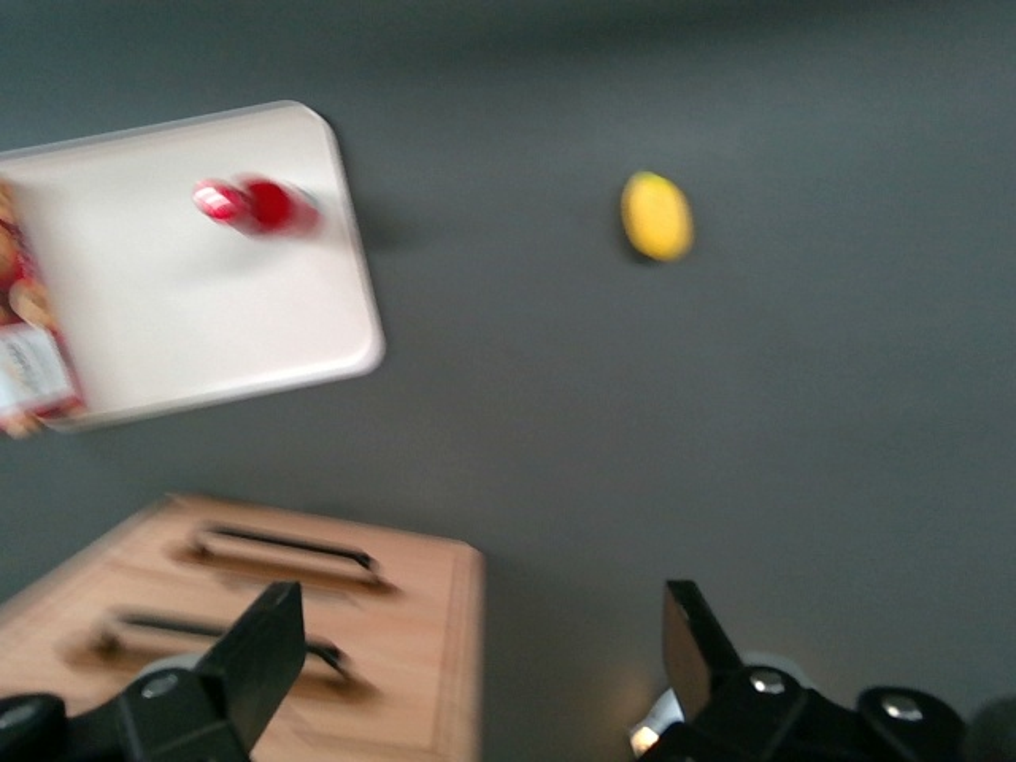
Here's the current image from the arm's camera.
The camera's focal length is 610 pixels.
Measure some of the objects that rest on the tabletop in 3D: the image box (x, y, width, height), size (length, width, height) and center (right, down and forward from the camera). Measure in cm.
- yellow lemon: [621, 171, 73, 89]; [8.8, 6.3, 4.5]; [14.3, -16.1, 60.2] cm

